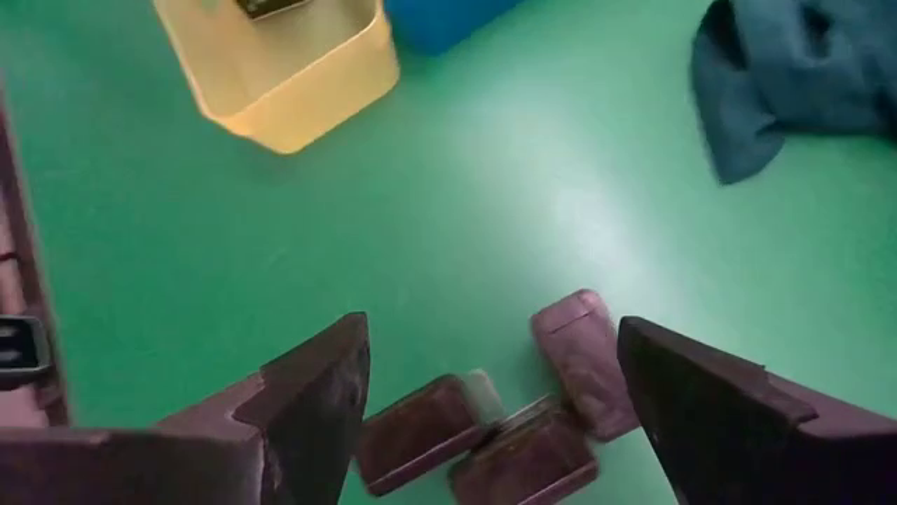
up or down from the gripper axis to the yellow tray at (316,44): up
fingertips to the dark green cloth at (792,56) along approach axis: 17 cm
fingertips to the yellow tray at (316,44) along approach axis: 29 cm
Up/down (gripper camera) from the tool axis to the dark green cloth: up
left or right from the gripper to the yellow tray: left
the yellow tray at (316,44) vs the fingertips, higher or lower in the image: higher
